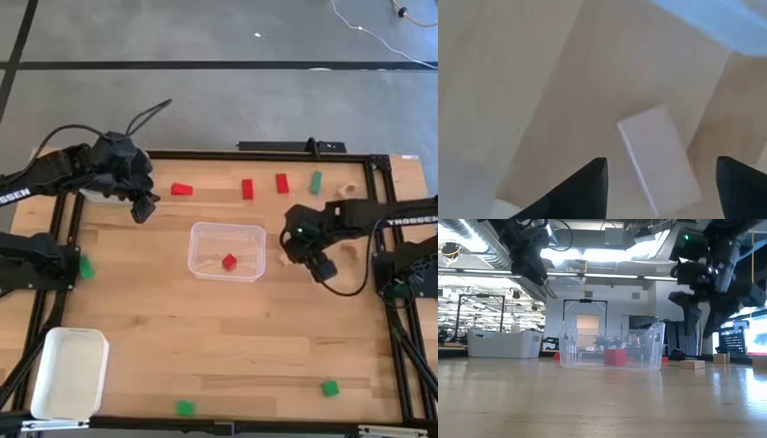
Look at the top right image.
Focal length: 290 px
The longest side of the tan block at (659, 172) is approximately 6.7 cm.
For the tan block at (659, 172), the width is 3.5 cm.
